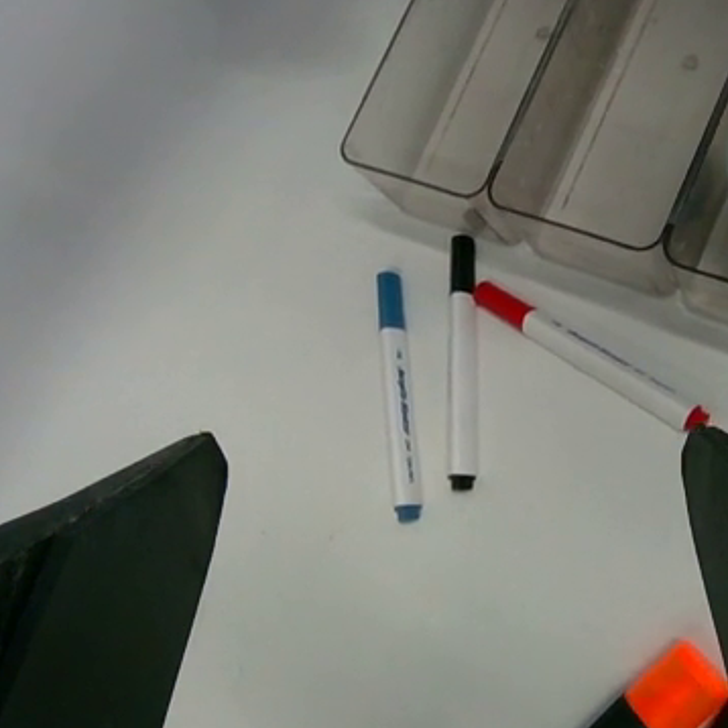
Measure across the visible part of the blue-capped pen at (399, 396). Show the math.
Physical size ≈ 12.3 cm
Opposite edges: (390, 270), (408, 522)
Apparent size = √((408 − 390)² + (522 − 270)²) = 253 px
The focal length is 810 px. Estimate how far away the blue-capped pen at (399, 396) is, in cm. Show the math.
Distance from the camera = focal length × physical size ÷ apparent size = 810 × 12.3 ÷ 253 = 39.4 cm
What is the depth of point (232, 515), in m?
0.41
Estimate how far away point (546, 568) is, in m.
0.34
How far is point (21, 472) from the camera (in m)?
0.46
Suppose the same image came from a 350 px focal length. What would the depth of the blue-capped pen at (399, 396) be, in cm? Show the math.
Distance from the camera = focal length × physical size ÷ apparent size = 350 × 12.3 ÷ 253 = 17.0 cm
